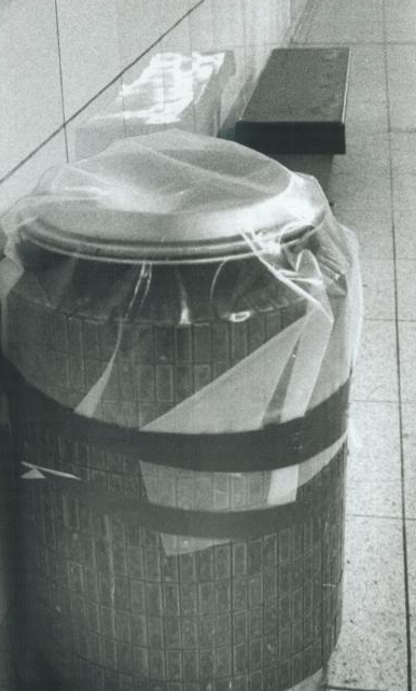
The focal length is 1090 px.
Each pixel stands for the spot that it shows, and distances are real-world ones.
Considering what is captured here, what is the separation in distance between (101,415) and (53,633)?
1.64ft

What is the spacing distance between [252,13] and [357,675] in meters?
4.31

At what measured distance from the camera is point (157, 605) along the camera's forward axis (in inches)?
72.8

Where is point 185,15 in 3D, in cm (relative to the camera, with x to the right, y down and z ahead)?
(-8, -114, 369)

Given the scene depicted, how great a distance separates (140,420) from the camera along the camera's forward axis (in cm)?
171

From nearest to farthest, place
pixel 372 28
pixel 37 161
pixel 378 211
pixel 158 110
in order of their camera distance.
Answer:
pixel 37 161, pixel 158 110, pixel 378 211, pixel 372 28

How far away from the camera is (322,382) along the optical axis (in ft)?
6.01

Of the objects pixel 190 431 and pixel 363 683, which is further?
pixel 363 683

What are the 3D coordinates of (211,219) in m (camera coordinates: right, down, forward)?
(0.01, -0.20, 1.74)

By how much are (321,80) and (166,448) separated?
393 centimetres

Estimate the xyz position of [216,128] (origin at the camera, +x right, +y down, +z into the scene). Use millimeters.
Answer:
(34, -880, 4369)

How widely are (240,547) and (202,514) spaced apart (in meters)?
0.10

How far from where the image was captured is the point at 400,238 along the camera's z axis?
450cm

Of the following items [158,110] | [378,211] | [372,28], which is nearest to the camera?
[158,110]

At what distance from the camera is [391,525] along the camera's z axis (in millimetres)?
2659

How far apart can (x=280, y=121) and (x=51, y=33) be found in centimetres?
233

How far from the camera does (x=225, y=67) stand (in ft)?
15.0

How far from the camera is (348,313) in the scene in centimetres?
186

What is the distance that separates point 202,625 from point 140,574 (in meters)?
0.14

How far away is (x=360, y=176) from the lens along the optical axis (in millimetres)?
5346

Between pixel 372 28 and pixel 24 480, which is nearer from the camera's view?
pixel 24 480

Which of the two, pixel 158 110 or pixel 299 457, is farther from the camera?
pixel 158 110

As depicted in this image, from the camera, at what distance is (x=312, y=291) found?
1749 millimetres
